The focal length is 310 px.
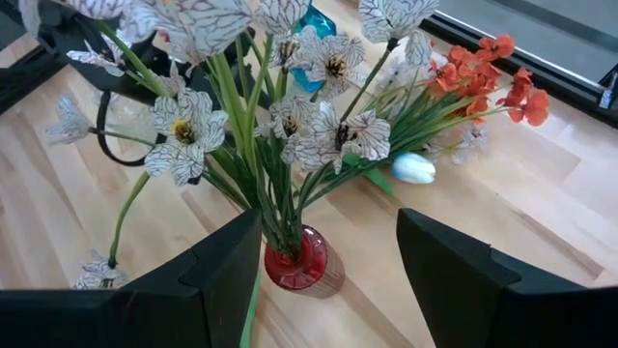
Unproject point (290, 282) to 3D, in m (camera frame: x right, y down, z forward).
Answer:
(-0.013, 0.083, 0.233)

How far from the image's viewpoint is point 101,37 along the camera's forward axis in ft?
0.799

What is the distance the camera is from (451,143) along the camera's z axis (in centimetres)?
35.3

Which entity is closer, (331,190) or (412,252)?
(412,252)

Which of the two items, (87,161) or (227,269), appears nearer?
(227,269)

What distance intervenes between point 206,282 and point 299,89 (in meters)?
0.412

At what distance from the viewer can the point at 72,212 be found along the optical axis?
0.446 m

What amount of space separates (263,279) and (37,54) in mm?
630

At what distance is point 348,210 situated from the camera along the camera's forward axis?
362 millimetres

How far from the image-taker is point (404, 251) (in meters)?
0.100

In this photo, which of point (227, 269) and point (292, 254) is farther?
point (292, 254)

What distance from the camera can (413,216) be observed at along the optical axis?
0.097 m

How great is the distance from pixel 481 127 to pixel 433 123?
0.049 m

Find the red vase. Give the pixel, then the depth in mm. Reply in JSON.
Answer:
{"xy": [301, 263], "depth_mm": 232}

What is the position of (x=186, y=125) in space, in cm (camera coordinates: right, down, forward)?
(-4.3, -1.6, 11.1)

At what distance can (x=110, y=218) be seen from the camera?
0.427 m

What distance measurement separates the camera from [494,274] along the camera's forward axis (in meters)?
0.063

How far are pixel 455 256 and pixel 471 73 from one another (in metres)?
0.322
